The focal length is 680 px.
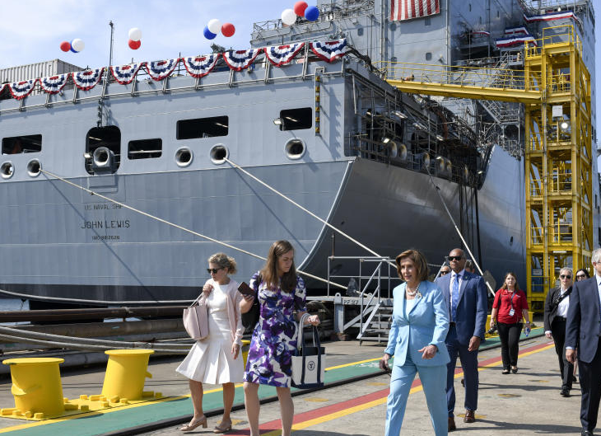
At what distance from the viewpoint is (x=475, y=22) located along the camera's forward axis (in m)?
35.0

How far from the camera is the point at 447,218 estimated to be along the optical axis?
25433 millimetres

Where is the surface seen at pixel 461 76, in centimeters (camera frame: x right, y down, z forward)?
(737, -649, 3153)

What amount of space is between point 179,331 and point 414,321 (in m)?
9.29

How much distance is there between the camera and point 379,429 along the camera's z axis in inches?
270

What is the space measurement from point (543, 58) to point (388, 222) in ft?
37.5

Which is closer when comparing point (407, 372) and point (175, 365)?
point (407, 372)

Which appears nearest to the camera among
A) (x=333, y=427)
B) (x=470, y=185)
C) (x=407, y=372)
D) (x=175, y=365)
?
(x=407, y=372)

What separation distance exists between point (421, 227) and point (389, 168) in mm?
4729

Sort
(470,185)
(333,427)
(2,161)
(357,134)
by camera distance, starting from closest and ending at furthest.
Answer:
1. (333,427)
2. (357,134)
3. (2,161)
4. (470,185)

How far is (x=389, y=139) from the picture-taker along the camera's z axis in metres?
19.4

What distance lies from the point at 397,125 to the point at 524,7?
2492cm

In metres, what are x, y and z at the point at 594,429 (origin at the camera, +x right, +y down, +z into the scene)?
(3.00, 2.16, 7.06)

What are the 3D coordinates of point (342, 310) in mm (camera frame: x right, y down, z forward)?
(1061, 2314, 17141)

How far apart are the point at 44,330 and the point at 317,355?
679 centimetres

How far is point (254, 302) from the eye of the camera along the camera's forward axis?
5996 millimetres

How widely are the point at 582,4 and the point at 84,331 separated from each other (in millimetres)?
42028

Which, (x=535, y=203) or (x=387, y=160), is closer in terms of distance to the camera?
(x=387, y=160)

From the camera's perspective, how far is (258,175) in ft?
61.4

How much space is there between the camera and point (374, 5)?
33698 mm

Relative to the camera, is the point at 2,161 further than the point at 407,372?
Yes

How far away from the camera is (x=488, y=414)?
25.9ft

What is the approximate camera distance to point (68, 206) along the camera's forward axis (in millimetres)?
21218
